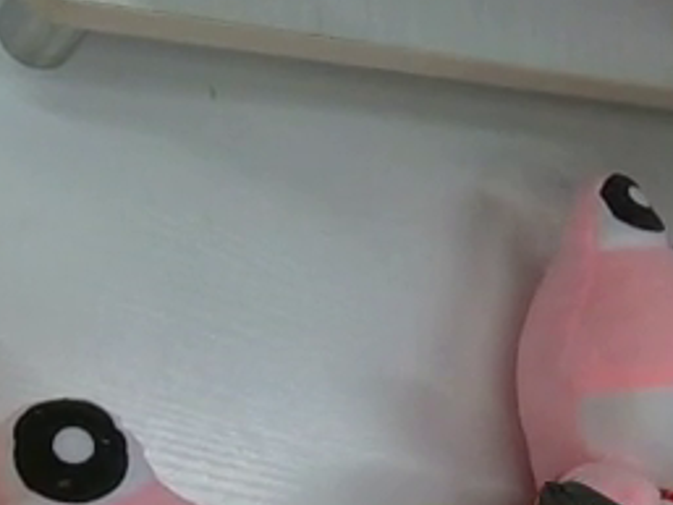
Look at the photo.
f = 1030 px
[INFO] the spot at (x=658, y=448) depth: 324 mm
[INFO] less depth (the spot at (x=30, y=451) vs the spot at (x=326, y=45)): The spot at (x=30, y=451)
[INFO] the spot at (x=341, y=433) distance from lens: 352 mm
[INFO] depth at the spot at (x=326, y=349): 355 mm
[INFO] measured depth of the spot at (x=360, y=129): 381 mm
